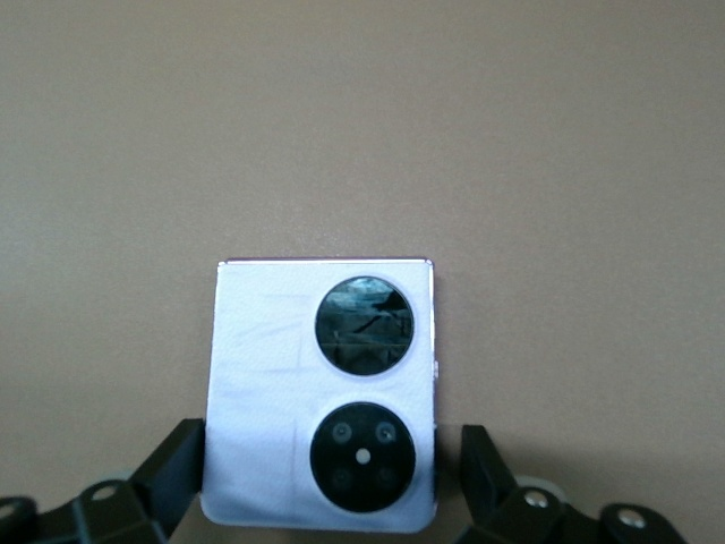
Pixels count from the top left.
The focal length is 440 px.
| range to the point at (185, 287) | 17.2 cm. |
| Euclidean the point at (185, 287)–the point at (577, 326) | 14.7 cm. |
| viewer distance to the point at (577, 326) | 15.4 cm. |
